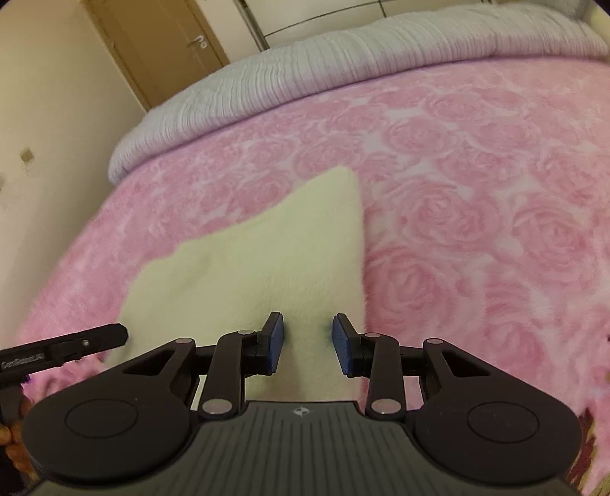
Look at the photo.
Query: Pixel (235, 47) is it farther from camera than pixel (379, 195)?
Result: yep
Query: Pixel (298, 476) is it farther from camera than pixel (209, 44)?
Result: nope
Query: Pixel (99, 195) is it farther from camera than pixel (466, 340)?
Result: yep
Query: What depth does the camera see pixel (97, 144) at in meters? A rough figure will do.
Result: around 1.5 m
